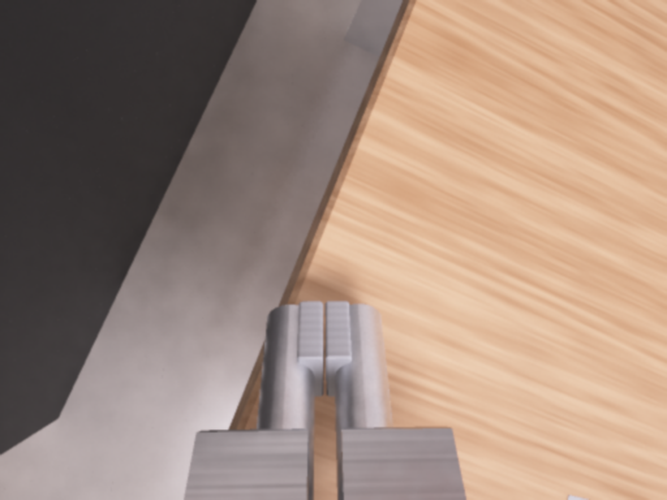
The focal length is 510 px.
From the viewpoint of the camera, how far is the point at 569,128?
0.615 ft

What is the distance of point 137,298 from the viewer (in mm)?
988

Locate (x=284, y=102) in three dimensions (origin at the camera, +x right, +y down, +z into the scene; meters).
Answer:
(-0.105, -0.318, 1.100)

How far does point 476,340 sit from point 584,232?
58 millimetres

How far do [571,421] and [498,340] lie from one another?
0.123ft

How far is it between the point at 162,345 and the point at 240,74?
58.2cm

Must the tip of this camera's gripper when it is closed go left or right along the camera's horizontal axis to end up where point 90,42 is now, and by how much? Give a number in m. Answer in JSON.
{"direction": "left", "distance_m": 0.211}

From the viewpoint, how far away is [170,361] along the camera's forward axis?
0.987m

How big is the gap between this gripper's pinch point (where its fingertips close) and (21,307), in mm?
520

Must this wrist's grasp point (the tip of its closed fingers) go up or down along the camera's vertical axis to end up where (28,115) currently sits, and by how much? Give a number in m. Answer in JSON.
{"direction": "up", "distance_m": 0.126}

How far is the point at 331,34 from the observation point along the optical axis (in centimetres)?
114.3

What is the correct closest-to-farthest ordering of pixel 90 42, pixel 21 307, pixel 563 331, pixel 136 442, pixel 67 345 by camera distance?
pixel 563 331
pixel 90 42
pixel 21 307
pixel 67 345
pixel 136 442

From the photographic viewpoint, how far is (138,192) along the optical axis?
2.685 feet

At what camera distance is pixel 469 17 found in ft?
0.605

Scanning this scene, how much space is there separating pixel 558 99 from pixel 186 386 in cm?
93.5

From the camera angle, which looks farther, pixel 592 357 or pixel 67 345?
pixel 67 345

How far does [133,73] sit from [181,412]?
65.2 centimetres

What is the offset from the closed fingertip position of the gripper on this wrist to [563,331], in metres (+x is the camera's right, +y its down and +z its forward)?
(0.082, 0.007, 0.029)

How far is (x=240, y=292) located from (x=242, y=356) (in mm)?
127

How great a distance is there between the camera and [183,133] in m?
0.952

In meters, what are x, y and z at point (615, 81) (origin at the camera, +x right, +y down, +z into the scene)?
(0.107, -0.064, 0.195)

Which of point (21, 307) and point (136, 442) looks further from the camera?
point (136, 442)

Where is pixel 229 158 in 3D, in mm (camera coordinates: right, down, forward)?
(-215, -190, 1060)

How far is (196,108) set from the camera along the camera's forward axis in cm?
97.2

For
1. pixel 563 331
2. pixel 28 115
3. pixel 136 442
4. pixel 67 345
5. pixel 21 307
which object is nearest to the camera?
pixel 563 331

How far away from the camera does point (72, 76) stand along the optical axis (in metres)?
0.442
